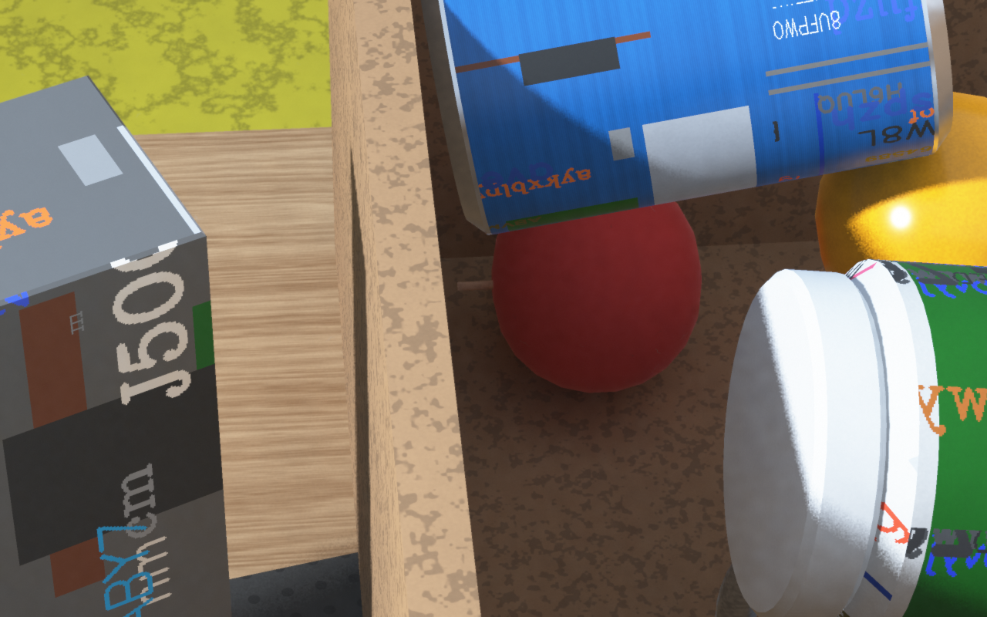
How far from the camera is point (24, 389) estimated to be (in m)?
0.594

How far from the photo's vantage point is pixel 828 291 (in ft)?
1.971

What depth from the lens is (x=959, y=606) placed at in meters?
0.596

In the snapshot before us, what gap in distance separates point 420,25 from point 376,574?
225mm

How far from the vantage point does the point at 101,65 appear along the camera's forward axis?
2410 millimetres

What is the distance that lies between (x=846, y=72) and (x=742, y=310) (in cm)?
25.0

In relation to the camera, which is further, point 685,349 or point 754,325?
point 685,349

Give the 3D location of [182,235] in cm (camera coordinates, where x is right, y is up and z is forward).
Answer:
(-6.3, 1.5, 59.2)

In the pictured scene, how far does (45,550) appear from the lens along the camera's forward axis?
24.67 inches

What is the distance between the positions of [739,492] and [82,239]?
6.05 inches

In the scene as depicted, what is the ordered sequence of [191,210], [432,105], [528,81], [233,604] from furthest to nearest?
[191,210] → [432,105] → [233,604] → [528,81]

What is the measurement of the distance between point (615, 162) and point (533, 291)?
6.81 inches

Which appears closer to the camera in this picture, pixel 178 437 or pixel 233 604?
pixel 178 437

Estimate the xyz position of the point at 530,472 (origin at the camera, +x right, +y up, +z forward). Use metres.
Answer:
(0.010, -0.046, 0.819)

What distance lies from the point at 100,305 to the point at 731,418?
14.5cm

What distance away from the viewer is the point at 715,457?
32.46 inches

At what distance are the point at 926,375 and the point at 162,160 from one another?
0.392m

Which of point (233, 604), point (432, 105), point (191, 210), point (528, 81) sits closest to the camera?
point (528, 81)

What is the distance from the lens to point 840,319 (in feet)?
1.946

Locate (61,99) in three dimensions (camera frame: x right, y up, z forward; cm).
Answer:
(-9.2, 4.5, 62.4)

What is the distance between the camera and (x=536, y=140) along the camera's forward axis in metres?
0.630

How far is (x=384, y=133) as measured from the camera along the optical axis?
585mm
